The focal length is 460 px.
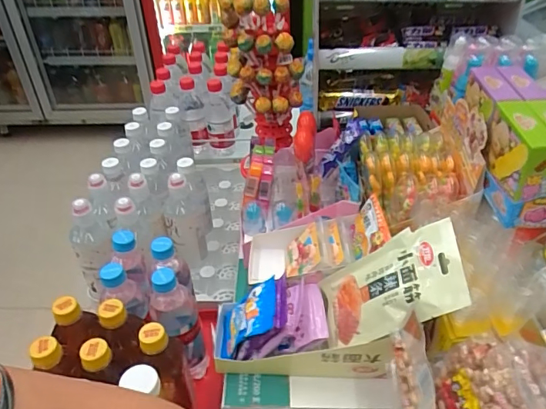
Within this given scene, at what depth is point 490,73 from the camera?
592mm

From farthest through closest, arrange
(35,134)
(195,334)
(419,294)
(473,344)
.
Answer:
(35,134), (195,334), (419,294), (473,344)

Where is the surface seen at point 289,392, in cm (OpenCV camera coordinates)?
(2.0, 21.9, 54.0)

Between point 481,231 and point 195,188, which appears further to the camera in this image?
point 195,188

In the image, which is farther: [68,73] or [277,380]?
[68,73]

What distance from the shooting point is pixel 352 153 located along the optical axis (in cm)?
68.1

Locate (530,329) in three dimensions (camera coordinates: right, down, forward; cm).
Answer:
(23.5, 11.4, 42.0)

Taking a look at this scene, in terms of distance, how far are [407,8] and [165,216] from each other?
20.78 inches

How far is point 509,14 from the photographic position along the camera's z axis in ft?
2.439

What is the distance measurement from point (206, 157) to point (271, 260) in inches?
18.89

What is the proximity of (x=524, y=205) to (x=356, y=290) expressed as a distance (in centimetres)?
20.0

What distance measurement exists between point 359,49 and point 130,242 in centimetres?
46.4

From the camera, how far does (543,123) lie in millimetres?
473

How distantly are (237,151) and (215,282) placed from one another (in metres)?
0.330

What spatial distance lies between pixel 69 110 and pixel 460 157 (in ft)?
7.126

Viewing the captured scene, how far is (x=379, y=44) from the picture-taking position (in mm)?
756

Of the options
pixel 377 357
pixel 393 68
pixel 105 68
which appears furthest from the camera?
pixel 105 68

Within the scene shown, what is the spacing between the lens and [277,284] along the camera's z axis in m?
0.568

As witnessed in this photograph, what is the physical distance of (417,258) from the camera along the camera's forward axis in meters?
0.481

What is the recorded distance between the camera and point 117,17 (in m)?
2.188

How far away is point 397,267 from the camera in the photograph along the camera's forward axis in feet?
1.614

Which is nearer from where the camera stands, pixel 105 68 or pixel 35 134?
pixel 105 68

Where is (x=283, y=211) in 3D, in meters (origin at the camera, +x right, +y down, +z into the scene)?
(0.014, 0.010, 0.670)
